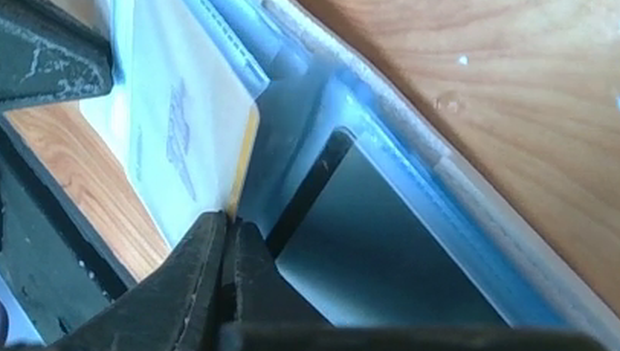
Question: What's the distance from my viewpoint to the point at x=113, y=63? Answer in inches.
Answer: It's about 6.9 in away.

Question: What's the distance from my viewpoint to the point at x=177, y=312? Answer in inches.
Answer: It's about 3.5 in away.

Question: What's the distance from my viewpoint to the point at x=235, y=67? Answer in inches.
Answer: It's about 5.0 in away.

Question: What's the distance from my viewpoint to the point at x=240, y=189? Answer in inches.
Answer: It's about 5.5 in away.

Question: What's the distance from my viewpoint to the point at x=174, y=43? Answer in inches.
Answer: It's about 5.5 in away.

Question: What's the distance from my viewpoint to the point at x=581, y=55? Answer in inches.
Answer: It's about 3.5 in away.

